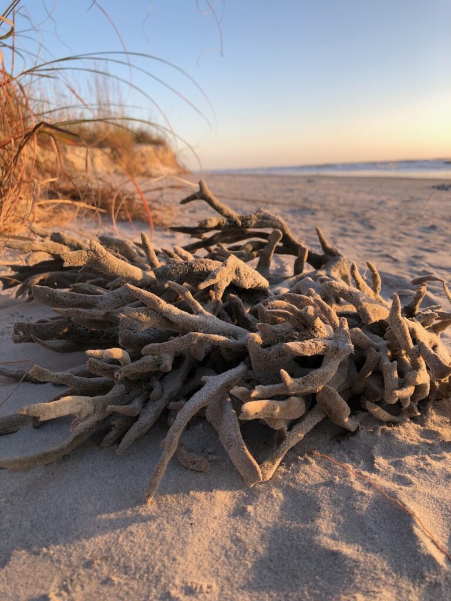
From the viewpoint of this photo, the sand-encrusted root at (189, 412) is 79.2 cm away.
